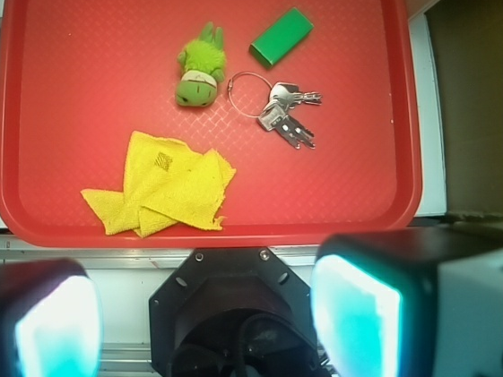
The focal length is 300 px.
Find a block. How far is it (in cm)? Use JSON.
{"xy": [281, 37], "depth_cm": 28.7}
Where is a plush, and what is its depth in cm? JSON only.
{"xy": [200, 76], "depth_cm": 26.3}
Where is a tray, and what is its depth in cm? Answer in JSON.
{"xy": [62, 89], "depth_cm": 29.0}
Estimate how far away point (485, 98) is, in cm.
25.2
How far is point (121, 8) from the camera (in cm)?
29.5
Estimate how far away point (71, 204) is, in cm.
28.4
